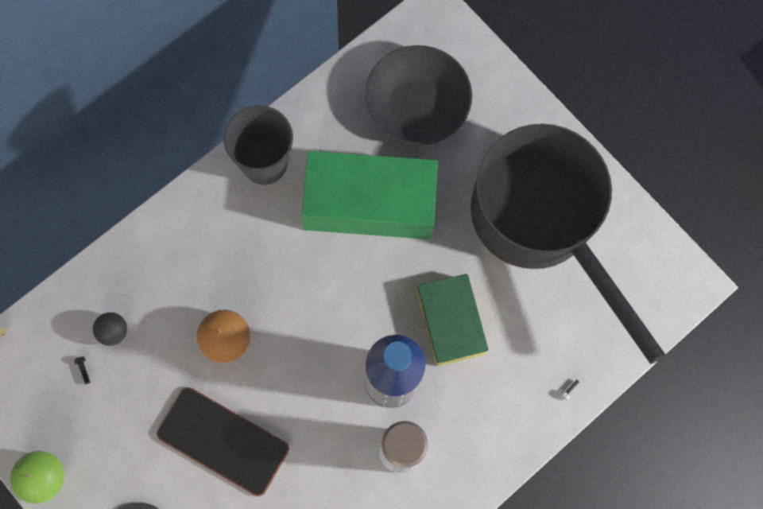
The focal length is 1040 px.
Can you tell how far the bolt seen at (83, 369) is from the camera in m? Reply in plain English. The distance from the camera to the bolt seen at (83, 369) comes out to 1.31 meters.
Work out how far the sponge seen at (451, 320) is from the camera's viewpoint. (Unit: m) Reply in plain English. From the viewpoint of this photo, the sponge seen at (451, 320) is 1.31 meters away.
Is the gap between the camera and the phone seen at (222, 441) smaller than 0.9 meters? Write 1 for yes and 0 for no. 0
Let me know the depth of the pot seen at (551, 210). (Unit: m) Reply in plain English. The pot seen at (551, 210) has a depth from the camera of 1.38 meters.
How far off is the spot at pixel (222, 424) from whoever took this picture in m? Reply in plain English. The spot at pixel (222, 424) appears at a camera distance of 1.30 meters.
